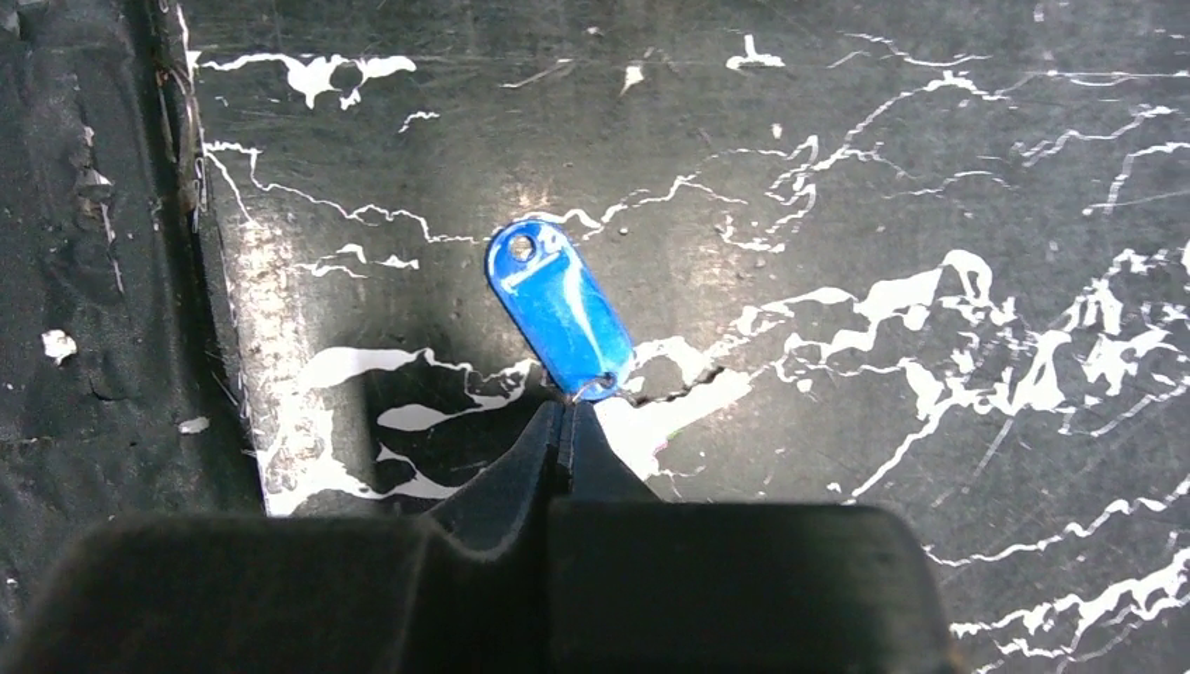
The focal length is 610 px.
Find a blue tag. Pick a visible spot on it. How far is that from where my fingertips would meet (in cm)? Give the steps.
Where the fingertips would meet: at (563, 415), depth ≈ 14.9 cm
Blue tag: at (539, 274), depth ≈ 14.6 cm
Forward = object depth - fingertip depth = 14.6 - 14.9 = -0.3 cm
Right of the fingertips ≈ -0.6 cm
Down from the fingertips ≈ -3.4 cm
Straight-line distance = √(forward² + right² + down²) = √((-0.3)² + (-0.6)² + (-3.4)²) = 3.5 cm
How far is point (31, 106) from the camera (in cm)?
11.9
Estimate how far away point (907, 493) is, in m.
0.196
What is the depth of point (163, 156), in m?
0.126
